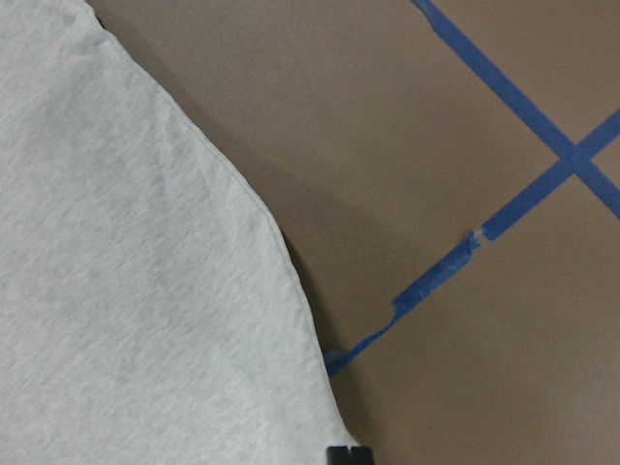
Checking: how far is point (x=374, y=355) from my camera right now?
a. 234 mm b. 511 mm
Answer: a
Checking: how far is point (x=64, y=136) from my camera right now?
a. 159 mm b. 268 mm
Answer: b
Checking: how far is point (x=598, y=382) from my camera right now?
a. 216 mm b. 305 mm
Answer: a
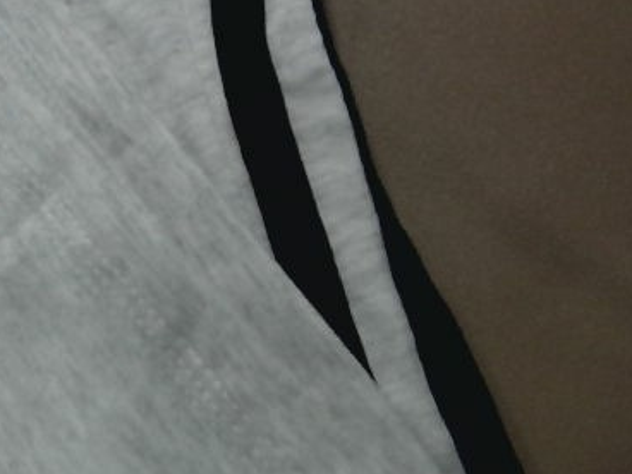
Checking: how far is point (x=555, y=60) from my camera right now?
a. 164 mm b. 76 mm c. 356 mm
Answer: a
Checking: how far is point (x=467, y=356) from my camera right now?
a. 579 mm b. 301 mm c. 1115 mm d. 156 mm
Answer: d
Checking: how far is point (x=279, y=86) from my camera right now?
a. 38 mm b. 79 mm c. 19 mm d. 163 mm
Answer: d
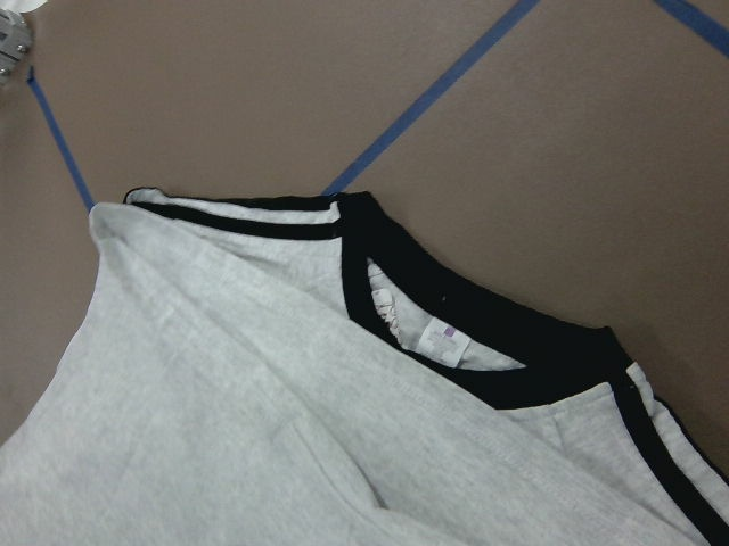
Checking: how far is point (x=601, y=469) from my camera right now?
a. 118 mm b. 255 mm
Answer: b
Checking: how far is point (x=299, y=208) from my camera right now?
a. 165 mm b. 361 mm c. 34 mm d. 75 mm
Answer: b
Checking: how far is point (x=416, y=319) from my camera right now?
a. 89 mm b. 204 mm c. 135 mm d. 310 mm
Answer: d
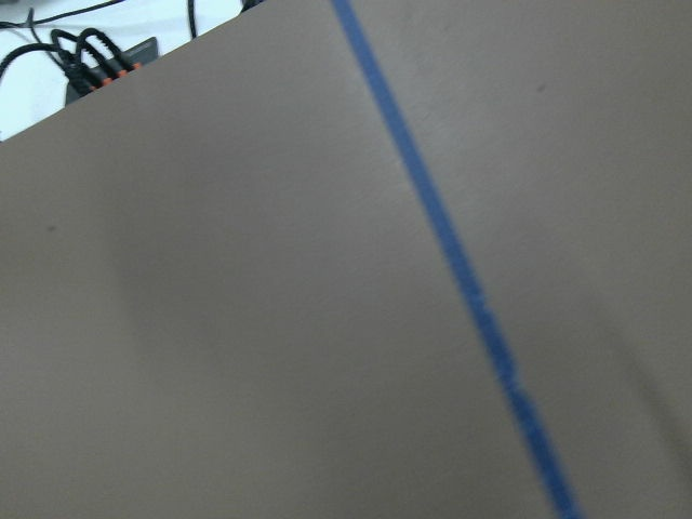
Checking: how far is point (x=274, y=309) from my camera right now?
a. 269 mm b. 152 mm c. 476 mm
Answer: a
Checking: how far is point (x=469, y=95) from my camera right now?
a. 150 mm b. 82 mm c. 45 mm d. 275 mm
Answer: d
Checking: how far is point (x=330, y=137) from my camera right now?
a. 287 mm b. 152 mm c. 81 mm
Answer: a
